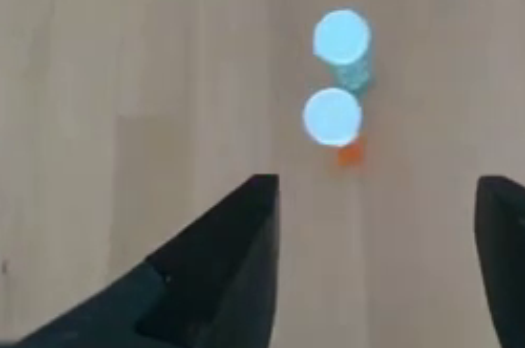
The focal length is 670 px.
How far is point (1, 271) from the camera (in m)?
0.381
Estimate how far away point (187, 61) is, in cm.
40.0
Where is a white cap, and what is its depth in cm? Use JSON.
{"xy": [334, 116], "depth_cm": 31.4}
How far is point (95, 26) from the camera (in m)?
0.417
